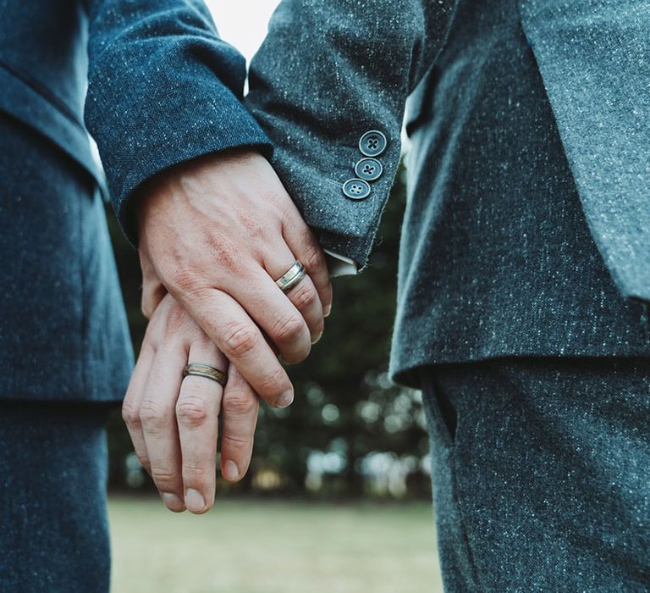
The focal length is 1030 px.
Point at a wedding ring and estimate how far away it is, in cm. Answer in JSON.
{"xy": [206, 373], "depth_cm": 51.8}
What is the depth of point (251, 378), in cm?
51.7
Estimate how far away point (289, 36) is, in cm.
54.8
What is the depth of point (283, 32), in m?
0.553
